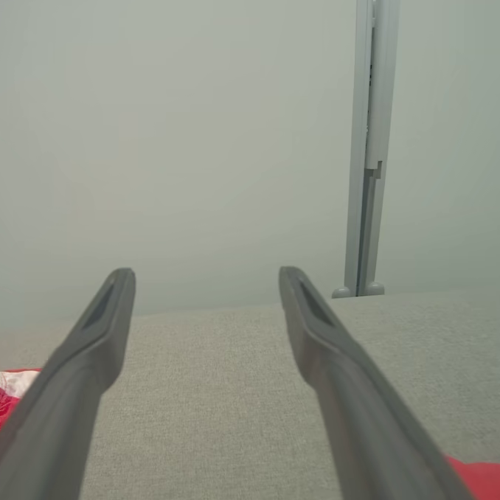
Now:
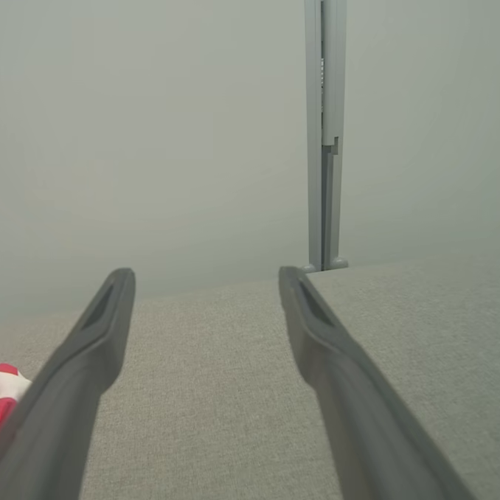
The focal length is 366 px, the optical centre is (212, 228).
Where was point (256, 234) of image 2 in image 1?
[291, 253]
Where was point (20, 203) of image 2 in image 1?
[65, 210]
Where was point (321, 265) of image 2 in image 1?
[356, 290]
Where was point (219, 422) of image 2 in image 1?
[265, 443]
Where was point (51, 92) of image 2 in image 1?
[104, 106]
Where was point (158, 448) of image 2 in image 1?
[206, 463]
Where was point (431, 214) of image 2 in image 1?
[473, 243]
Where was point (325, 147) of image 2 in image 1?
[368, 171]
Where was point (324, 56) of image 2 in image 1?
[370, 80]
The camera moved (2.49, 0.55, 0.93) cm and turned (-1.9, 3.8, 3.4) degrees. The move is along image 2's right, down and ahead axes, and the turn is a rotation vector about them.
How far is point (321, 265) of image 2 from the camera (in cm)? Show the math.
Same point in image 1: (356, 290)
Lens distortion: small
Without the rotation = (356, 290) rotated by (1.9, -3.8, -3.4) degrees = (331, 269)
Disparity in x = 331 − 321 = 10 px
Pixels from centre = 331 − 212 = 119 px
Depth = (focal length × move right − pixels from centre × move ahead) / disparity = (366 × 2.49 − 119 × 0.93) / 10 = (911.34 − 110.67) / 10 = 800.67 / 10 = 80.1 cm
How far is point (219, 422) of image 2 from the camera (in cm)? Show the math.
Same point in image 1: (265, 443)
Lens distortion: small
Without the rotation = (265, 443) rotated by (1.9, -3.8, -3.4) degrees = (252, 423)
Disparity in x = 252 − 219 = 33 px
Pixels from centre = 252 − 212 = 40 px
Depth = (focal length × move right − pixels from centre × move ahead) / disparity = (366 × 2.49 − 40 × 0.93) / 33 = (911.34 − 37.2) / 33 = 874.14 / 33 = 26.5 cm
